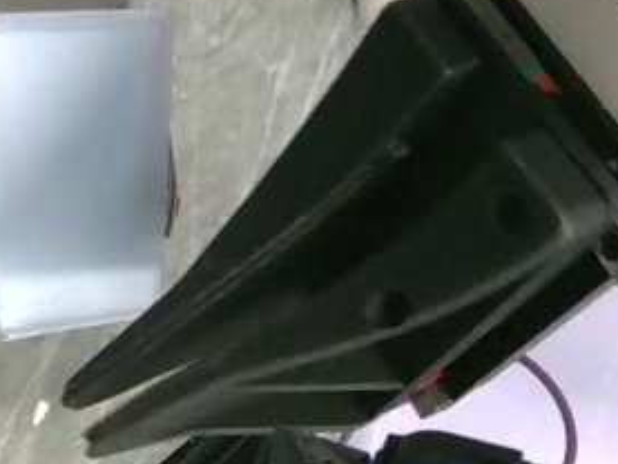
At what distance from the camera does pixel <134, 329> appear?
22.4 cm

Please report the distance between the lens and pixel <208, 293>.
22.0 cm

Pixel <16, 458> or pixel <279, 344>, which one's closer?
pixel <279, 344>

